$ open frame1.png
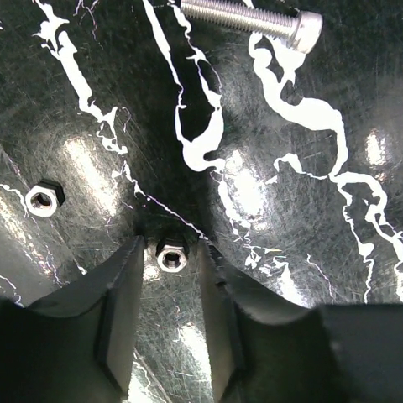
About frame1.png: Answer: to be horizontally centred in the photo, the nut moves right.
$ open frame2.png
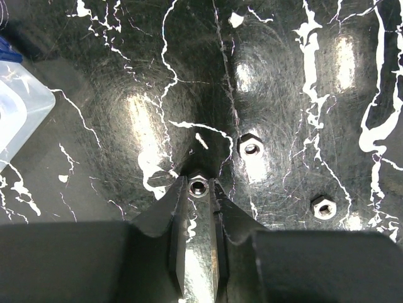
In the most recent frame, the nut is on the right.
